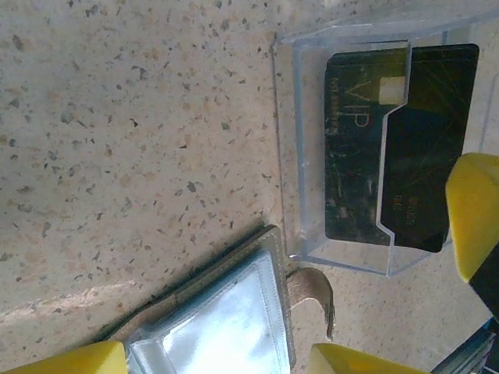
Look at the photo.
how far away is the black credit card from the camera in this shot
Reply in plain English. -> Somewhere near 163 mm.
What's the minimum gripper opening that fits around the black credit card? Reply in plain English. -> I'd say 57 mm.
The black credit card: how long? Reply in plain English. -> It comes to about 88 mm.
